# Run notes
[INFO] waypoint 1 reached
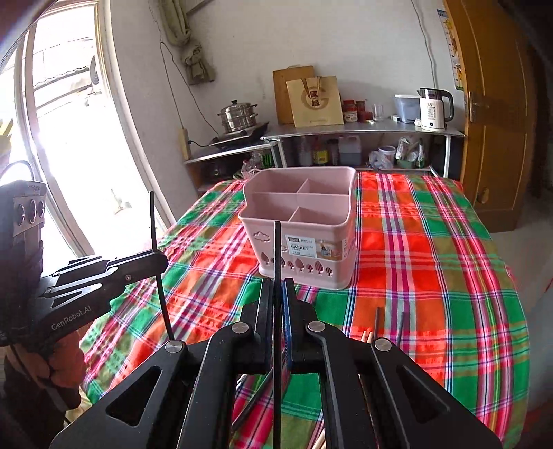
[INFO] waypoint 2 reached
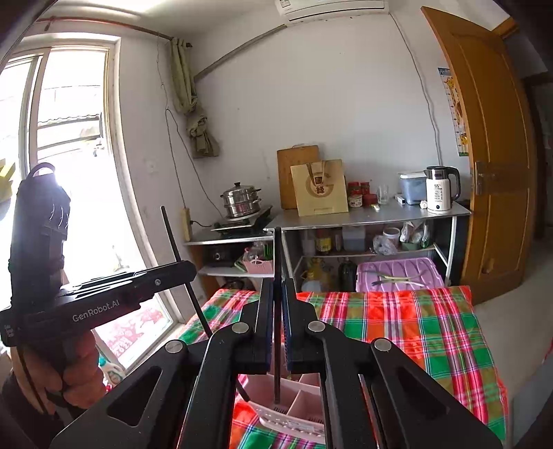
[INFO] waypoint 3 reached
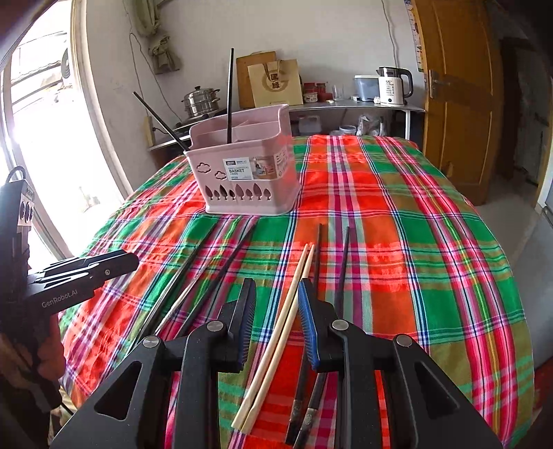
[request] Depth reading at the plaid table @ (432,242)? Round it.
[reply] I'd say 0.2 m.
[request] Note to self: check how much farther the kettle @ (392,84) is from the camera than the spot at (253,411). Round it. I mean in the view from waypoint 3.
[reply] 0.7 m behind.
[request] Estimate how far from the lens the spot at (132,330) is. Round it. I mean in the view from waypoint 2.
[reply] I'd estimate 1.5 m.
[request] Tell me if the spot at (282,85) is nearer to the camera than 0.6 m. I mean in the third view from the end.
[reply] nope
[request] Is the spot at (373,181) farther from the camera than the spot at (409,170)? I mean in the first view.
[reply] nope
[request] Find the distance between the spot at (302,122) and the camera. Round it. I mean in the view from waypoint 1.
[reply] The spot at (302,122) sits about 1.2 m away.
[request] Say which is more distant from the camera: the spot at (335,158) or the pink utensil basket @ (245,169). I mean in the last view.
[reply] The spot at (335,158) is deeper.
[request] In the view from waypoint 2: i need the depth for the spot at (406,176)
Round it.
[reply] The spot at (406,176) sits about 1.1 m away.
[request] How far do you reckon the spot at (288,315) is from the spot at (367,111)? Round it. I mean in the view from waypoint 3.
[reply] Close to 1.5 m.
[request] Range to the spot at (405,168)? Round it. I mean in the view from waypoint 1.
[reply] Estimated at 1.2 m.
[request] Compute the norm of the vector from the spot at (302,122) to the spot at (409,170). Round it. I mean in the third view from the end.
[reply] Around 0.8 m, point to point.
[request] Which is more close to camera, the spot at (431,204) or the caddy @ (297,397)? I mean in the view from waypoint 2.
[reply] The caddy @ (297,397).
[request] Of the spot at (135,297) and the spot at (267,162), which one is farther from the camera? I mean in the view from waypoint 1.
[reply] The spot at (267,162), by depth.
